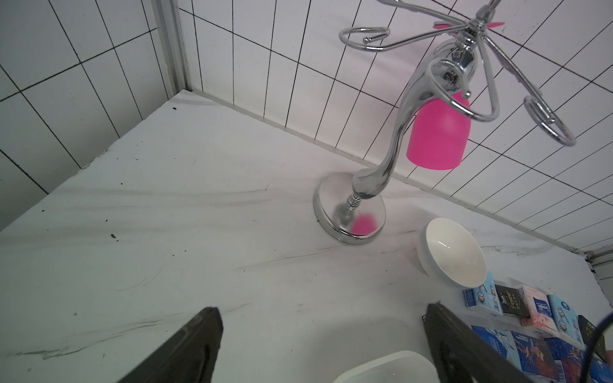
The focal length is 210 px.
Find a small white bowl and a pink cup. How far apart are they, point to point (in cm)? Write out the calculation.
Small white bowl: pixel (450, 254), depth ≈ 41.2 cm
Pink cup: pixel (441, 128), depth ≈ 29.2 cm
Offset in the image plane ≈ 21.1 cm
Depth offset = 41.2 - 29.2 = 12.0 cm
Straight-line distance = √(offset in the image plane² + depth offset²) = √(21.1² + 12.0²) = 24.3 cm
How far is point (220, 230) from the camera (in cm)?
33.1
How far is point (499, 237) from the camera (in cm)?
51.6
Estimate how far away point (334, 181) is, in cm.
43.2
